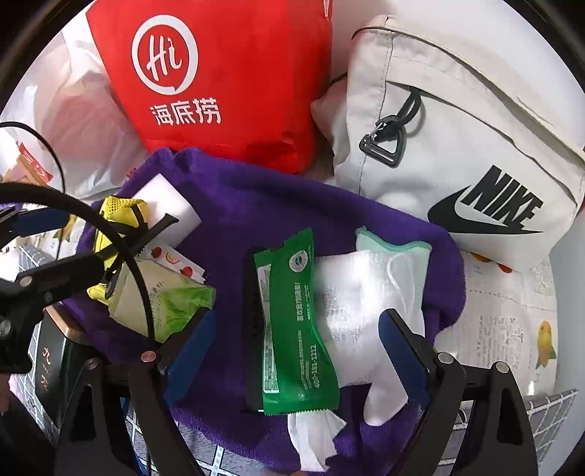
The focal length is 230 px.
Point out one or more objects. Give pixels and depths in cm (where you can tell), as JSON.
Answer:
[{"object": "small fruit-print sachet", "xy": [175, 262], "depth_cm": 17.1}, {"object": "white face mask", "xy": [365, 293], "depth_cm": 12.6}, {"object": "white sponge block", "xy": [164, 208], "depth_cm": 18.1}, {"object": "white tissue", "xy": [314, 435], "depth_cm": 9.8}, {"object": "mint-edged cloth", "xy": [395, 249]}, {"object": "white plastic bag", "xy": [80, 109]}]

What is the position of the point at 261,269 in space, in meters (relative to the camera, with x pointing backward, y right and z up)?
(-0.177, -0.028, -0.016)

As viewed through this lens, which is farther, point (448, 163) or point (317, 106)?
point (317, 106)

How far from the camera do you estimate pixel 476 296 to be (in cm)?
17.0

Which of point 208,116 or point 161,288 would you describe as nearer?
point 161,288

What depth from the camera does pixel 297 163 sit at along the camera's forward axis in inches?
7.81

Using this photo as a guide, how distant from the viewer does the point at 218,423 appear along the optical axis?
12.0 cm

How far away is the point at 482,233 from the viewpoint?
0.152 m

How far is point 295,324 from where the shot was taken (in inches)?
5.36

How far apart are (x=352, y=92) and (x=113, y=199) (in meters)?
0.238

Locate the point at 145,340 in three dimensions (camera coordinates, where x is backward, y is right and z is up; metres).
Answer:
(-0.152, -0.131, -0.079)

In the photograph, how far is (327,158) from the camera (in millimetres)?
235

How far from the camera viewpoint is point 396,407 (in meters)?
0.105

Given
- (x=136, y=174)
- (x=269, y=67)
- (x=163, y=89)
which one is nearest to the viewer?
(x=269, y=67)

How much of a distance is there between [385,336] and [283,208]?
146 millimetres

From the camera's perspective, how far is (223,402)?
13.1 centimetres

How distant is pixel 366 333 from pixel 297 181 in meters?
0.135

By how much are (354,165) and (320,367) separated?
15.0 cm
